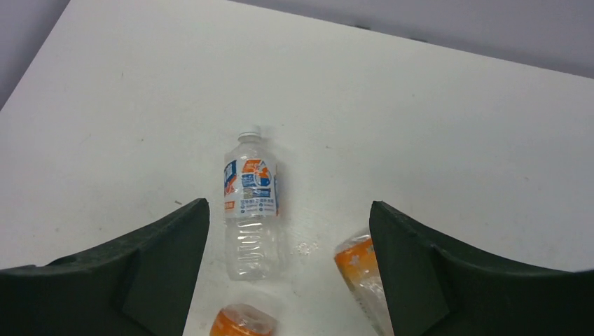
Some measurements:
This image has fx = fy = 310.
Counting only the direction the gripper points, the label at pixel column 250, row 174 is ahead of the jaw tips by 6in.
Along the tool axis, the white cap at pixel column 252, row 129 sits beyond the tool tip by 9in.
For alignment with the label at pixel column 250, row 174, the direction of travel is left.
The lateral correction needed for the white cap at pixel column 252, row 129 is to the left.
